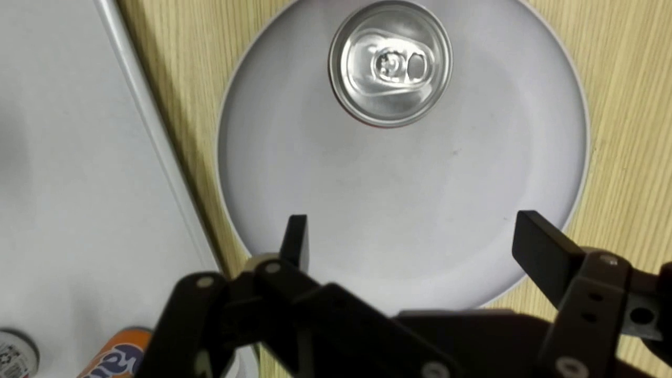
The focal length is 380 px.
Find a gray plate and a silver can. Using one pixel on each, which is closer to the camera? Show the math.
Gray plate: pixel (411, 192), depth ≈ 29.4 cm
Silver can: pixel (390, 51), depth ≈ 16.9 cm
Compare the depths: 16.9 < 29.4
Answer: silver can
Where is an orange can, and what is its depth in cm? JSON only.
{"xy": [129, 348], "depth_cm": 30.7}
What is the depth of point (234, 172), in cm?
28.8
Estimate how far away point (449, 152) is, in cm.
28.5
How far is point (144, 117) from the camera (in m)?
0.27
